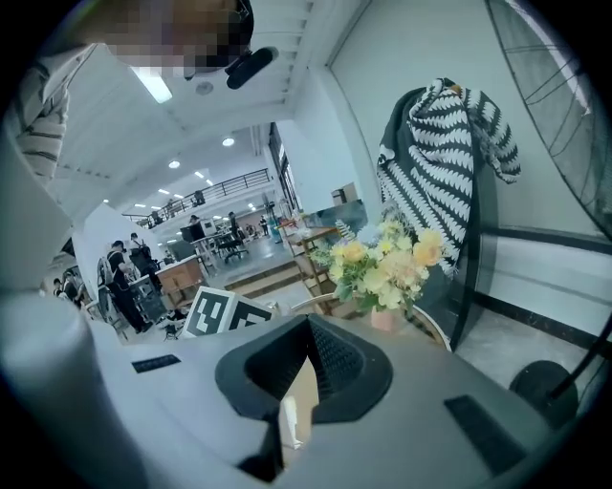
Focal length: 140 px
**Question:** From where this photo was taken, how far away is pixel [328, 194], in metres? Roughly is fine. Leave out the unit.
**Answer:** 2.05

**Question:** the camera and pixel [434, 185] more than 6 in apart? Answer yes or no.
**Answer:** Yes.

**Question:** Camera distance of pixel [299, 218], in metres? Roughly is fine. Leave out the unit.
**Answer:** 1.27

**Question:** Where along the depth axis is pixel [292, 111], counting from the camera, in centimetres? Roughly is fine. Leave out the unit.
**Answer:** 204

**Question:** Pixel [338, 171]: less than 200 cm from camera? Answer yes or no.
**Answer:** Yes.

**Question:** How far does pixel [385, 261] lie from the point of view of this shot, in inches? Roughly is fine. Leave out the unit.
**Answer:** 9

